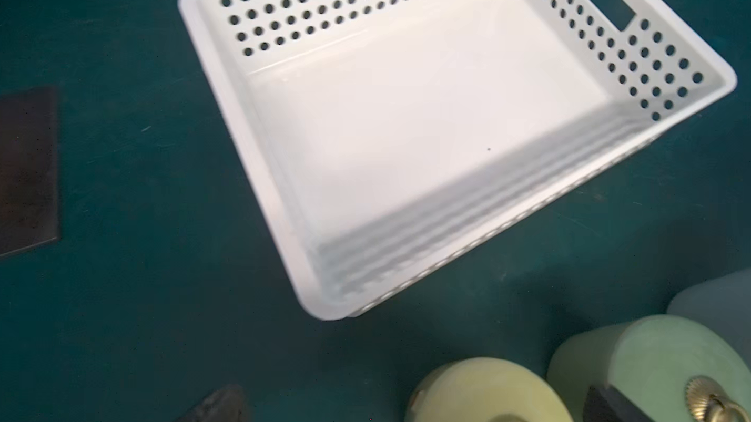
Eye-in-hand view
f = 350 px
Input: how much left or right till im lined up with the green canister at pixel (659,358)
Use a full sentence.
Output: The left/right displacement of the green canister at pixel (659,358) relative to the tool tip is 119 millimeters right.
Input: Quick check: fingertips to the white perforated basket at pixel (428,82), along the approach axis, how far? Use a full sentence.
Output: In the gripper's forward direction, the gap from the tips to the white perforated basket at pixel (428,82) measures 277 millimeters.
Input: The white perforated basket at pixel (428,82): lateral and vertical shift needed to align the TCP? Use a full sentence.
Output: The end effector points straight at the white perforated basket at pixel (428,82) after shifting 11 millimeters right and 22 millimeters up.
Input: Robot self-check: advance 100 millimeters in gripper direction; still short of the green canister at pixel (659,358)? True or false?
Output: False.
